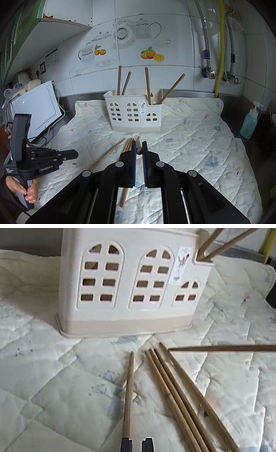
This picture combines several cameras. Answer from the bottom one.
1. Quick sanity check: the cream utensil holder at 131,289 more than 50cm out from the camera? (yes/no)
No
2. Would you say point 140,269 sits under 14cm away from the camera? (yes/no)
No
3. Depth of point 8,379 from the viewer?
22cm or so.
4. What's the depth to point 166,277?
About 30cm.
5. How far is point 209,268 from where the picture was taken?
Estimated at 32cm.
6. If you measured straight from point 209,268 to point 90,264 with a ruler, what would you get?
I get 16cm.
